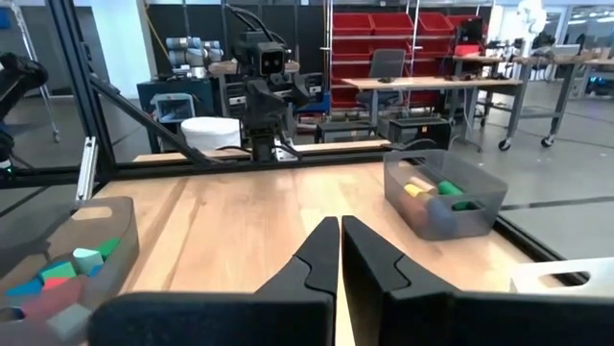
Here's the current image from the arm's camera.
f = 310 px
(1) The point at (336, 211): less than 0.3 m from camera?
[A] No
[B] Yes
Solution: A
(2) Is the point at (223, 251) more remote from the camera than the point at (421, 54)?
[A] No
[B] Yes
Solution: A
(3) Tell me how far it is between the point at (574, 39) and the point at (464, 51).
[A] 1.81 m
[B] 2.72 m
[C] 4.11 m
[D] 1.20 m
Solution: A
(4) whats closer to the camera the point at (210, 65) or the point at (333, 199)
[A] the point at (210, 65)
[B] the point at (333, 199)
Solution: B
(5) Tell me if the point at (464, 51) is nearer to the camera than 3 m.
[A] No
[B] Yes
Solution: A
